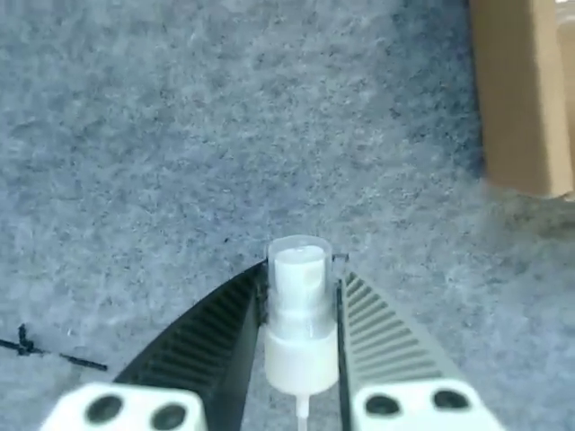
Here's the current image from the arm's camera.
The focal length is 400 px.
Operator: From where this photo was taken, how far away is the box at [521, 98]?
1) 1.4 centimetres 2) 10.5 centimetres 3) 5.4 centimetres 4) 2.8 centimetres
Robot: 2)
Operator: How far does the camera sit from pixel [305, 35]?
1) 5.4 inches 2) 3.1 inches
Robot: 1)
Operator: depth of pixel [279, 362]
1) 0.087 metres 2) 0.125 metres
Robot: 2)
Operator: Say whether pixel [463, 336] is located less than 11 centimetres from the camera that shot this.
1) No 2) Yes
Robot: 1)
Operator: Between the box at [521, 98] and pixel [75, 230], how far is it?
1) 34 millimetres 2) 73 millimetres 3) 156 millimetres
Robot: 3)
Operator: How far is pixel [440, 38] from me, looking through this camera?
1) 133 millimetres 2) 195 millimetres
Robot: 1)
